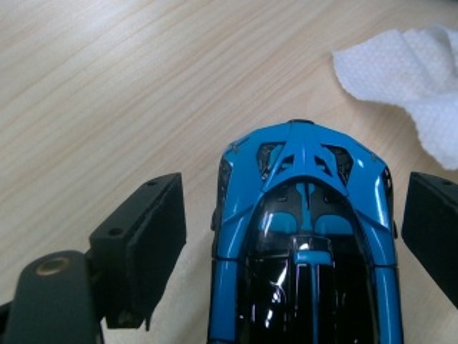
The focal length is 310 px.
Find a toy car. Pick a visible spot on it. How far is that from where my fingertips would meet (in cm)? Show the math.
Where the fingertips would meet: at (290, 192), depth ≈ 11.4 cm
Toy car: at (304, 237), depth ≈ 10.3 cm
Ahead = object depth − fingertip depth = 10.3 − 11.4 = -1.1 cm
Right of the fingertips ≈ 0.4 cm
Down from the fingertips ≈ 1.4 cm
Distance = √(ahead² + right² + down²) = √((-1.1)² + 0.4² + 1.4²) = 1.8 cm
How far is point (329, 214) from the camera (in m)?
0.112
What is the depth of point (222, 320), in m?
0.097
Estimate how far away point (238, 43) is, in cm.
17.5
